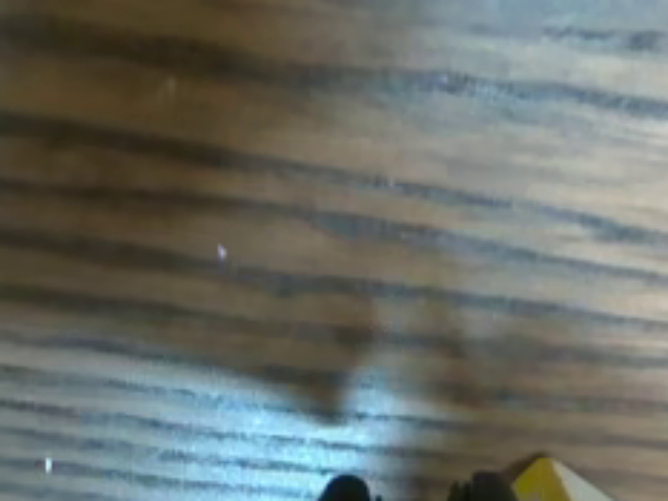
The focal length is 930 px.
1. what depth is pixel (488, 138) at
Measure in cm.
9.5 cm or so.
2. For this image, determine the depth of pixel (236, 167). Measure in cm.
Roughly 9.5 cm from the viewpoint.
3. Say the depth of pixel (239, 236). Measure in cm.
Close to 9.8 cm.
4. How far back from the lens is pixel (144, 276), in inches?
Looks like 3.9 in.
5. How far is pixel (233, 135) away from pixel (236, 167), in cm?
Just about 0.3 cm.
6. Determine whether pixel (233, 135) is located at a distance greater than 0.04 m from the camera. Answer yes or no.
yes
